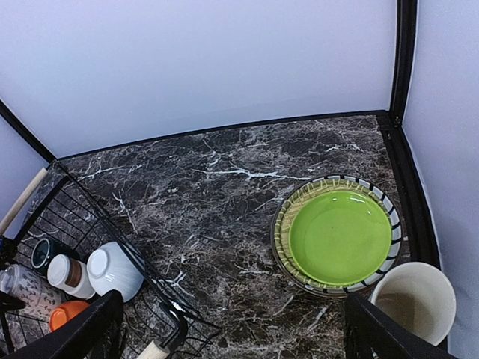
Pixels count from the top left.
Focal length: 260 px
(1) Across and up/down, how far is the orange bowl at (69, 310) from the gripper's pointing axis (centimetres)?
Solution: 30.1 centimetres to the left, 28.4 centimetres down.
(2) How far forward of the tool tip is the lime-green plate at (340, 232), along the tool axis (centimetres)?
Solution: 21.9 centimetres.
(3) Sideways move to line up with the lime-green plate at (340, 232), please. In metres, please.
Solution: 0.156 metres to the right.
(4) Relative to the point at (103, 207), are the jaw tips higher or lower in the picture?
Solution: Lower.
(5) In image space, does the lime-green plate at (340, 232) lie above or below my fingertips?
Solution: Above.
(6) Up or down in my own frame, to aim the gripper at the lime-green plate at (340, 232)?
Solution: Down.
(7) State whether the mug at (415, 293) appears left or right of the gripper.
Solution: Right.
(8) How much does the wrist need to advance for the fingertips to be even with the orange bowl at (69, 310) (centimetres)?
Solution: 16.2 centimetres.
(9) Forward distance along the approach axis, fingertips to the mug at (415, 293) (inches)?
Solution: 3.6 inches.
